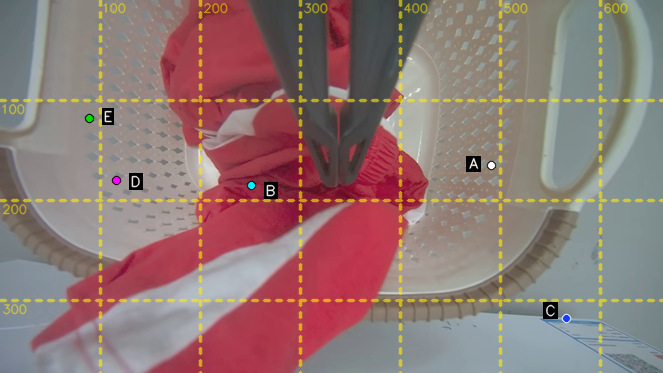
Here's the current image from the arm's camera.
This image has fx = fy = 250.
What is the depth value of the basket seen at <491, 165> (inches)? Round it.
That's 7 inches.

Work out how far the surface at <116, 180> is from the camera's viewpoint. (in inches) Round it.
Around 7 inches.

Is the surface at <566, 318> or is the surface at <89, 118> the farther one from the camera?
I think the surface at <566, 318>.

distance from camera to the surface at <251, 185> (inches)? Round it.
I'd say 7 inches.

